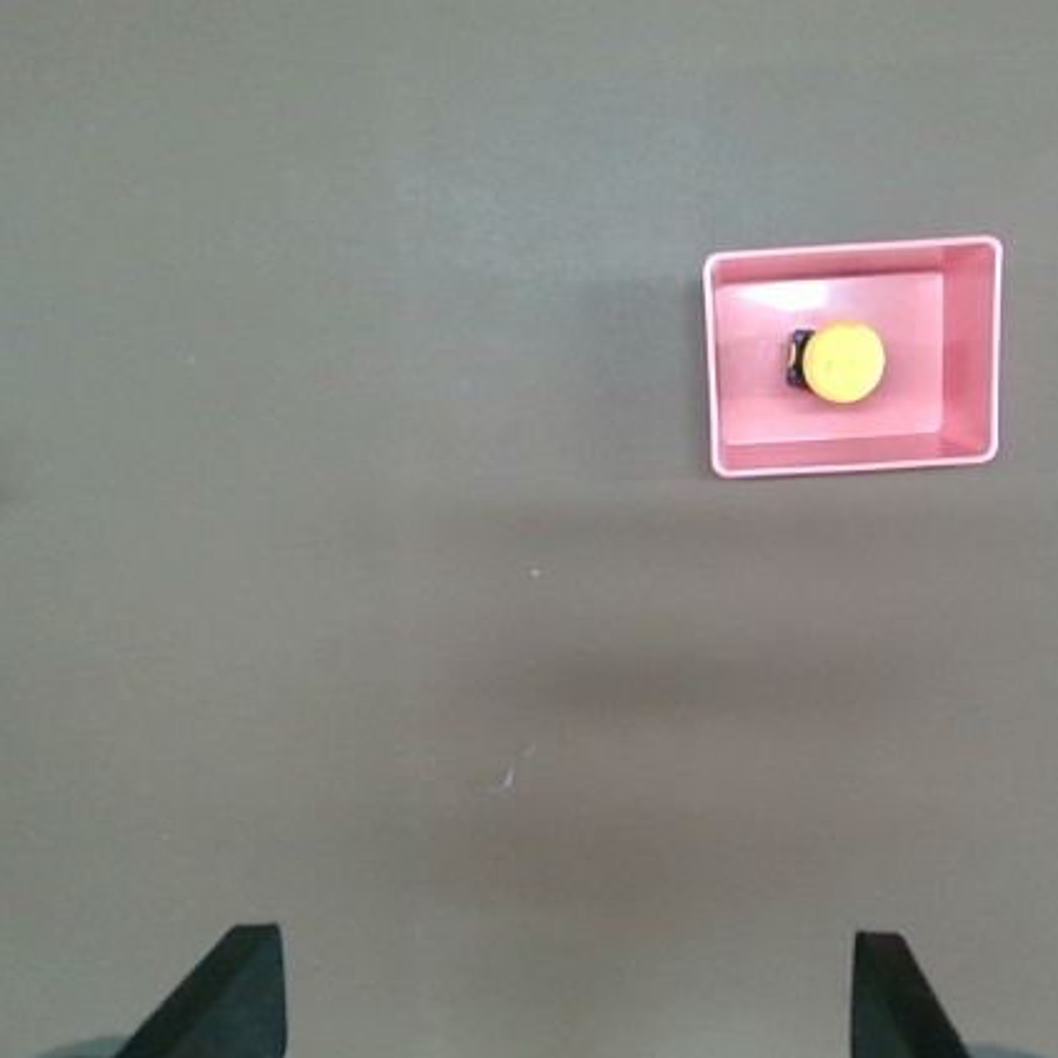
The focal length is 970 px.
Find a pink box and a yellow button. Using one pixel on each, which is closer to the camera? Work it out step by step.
Pink box: at (926, 293), depth ≈ 53.5 cm
Yellow button: at (844, 361), depth ≈ 46.5 cm
Comparison: 46.5 < 53.5
Closer to the camera: yellow button
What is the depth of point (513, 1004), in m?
0.651
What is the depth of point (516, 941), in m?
0.639
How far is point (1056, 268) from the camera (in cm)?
53.1
